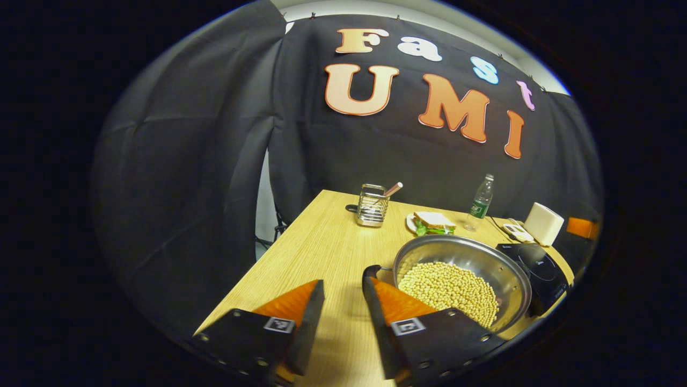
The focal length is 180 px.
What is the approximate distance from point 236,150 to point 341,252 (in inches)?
21.67

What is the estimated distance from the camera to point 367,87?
0.622 metres

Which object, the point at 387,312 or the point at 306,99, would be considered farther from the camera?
the point at 306,99

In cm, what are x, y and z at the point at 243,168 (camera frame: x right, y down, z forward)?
(-38.5, -12.8, 57.5)

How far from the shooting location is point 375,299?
0.100 metres

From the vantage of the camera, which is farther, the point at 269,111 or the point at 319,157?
the point at 319,157

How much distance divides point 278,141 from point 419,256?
742 millimetres

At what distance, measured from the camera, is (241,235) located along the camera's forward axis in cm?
62.7

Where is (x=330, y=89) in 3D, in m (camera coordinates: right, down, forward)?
(-0.062, -0.577, 0.657)

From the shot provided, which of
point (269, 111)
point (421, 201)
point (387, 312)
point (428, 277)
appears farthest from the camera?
point (421, 201)

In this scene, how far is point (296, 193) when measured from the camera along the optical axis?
0.857 m

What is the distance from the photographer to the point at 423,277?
0.252 meters

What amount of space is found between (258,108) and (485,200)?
3.181 feet

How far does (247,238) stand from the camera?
0.658 m

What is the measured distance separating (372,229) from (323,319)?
0.306 metres

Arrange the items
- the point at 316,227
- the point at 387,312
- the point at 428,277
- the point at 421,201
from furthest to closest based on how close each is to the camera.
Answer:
the point at 421,201 > the point at 316,227 > the point at 428,277 > the point at 387,312

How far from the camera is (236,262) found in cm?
61.2

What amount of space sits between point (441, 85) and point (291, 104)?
72.7 centimetres

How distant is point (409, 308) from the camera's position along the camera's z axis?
8.2 cm

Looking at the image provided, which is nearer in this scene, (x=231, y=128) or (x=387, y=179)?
(x=231, y=128)

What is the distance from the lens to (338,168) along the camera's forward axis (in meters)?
0.796

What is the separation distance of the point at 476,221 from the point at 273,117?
974 millimetres

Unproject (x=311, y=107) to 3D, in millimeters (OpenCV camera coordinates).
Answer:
(-158, -497, 715)
